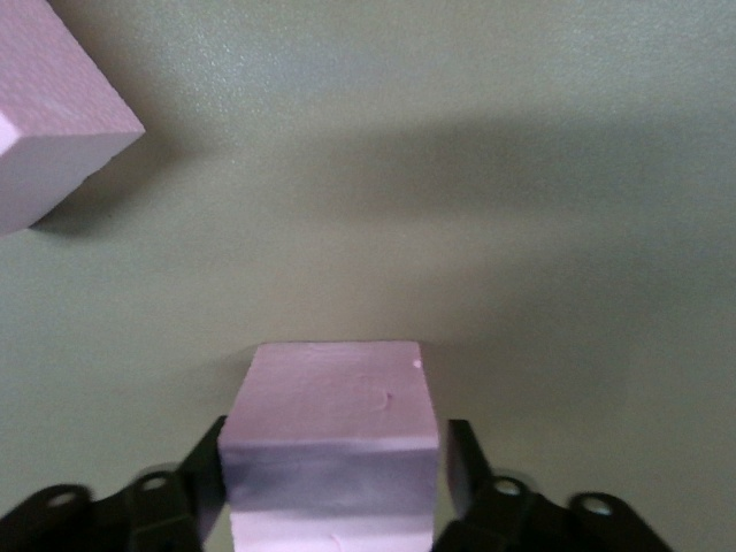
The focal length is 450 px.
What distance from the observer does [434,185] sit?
15.8 centimetres

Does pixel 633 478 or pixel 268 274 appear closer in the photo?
pixel 268 274

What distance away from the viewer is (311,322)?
176mm

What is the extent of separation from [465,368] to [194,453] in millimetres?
106

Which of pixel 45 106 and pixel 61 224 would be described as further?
pixel 61 224

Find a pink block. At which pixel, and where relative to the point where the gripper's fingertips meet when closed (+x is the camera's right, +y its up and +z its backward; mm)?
(331, 443), offset (-1, 18, 43)

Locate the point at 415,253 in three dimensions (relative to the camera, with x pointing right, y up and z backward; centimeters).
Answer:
(1.6, 1.0, -16.6)

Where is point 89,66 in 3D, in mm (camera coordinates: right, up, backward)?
(-89, 67, -138)

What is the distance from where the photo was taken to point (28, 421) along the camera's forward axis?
7.53 inches

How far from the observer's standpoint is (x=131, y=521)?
0.311 ft

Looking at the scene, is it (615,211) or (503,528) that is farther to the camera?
(615,211)

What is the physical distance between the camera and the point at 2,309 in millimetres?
173

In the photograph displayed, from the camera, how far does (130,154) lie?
15.4 centimetres

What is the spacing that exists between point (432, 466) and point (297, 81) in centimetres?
12.7

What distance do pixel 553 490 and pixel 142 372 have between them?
0.190m

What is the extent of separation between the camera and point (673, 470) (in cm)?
20.1

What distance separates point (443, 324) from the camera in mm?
176

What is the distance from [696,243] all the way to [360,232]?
0.126 metres
